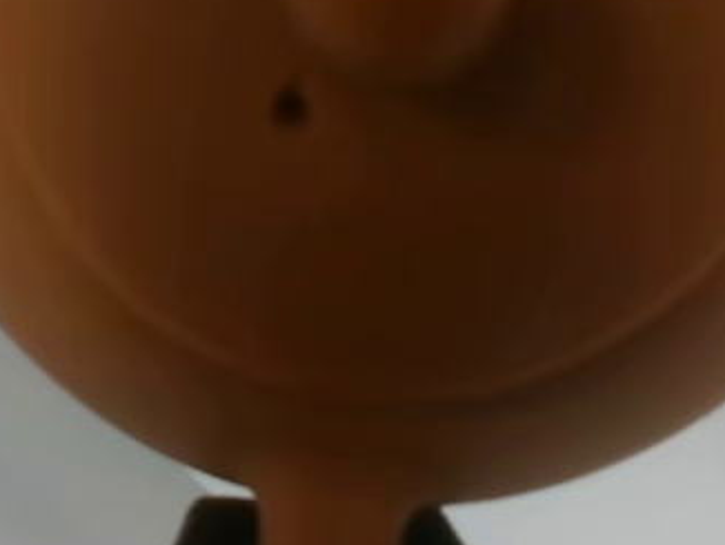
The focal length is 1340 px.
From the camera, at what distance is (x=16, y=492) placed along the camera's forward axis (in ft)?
1.148

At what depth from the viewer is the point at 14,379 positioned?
1.151ft

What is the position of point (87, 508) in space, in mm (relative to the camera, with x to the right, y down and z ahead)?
(-73, 63, 358)

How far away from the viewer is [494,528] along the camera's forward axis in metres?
0.292

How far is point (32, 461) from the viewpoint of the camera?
0.355 metres

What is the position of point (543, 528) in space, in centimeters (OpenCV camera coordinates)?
(3.7, 5.3, 28.5)

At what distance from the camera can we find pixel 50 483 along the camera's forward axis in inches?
13.97

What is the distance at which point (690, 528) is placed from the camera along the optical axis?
0.867 ft

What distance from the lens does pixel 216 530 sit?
112 mm

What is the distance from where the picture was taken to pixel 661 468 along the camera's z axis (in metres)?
0.257

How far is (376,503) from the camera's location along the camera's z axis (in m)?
0.104
